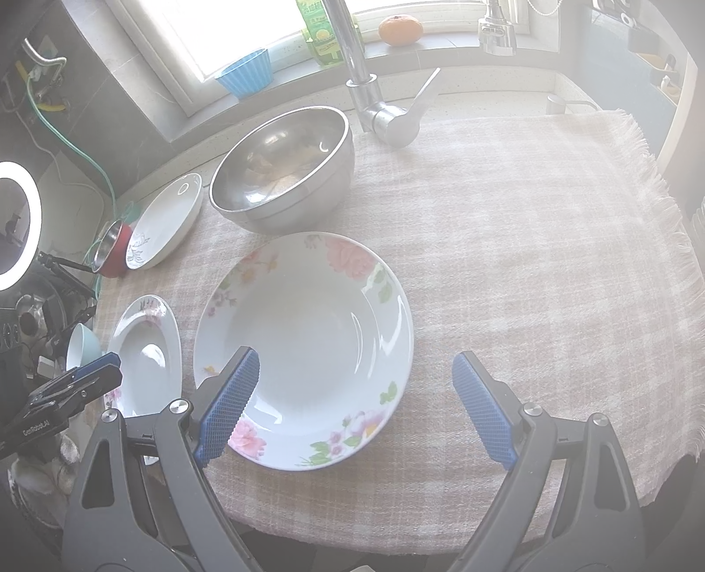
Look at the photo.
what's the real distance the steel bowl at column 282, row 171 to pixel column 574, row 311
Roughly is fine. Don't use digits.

Twenty-nine centimetres

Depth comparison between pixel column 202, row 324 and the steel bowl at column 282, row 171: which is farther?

The steel bowl at column 282, row 171

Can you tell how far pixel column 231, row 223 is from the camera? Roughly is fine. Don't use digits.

Thirty-one centimetres

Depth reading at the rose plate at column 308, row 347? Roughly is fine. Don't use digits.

Twenty-one centimetres

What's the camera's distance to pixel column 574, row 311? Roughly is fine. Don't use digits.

Sixteen centimetres

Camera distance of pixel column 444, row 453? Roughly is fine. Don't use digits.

Fifteen centimetres

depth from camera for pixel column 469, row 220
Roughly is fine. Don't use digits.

Twenty-two centimetres

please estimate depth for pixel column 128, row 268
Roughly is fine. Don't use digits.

Thirty-six centimetres

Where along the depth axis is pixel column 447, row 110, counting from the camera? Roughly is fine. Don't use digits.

Thirty-four centimetres

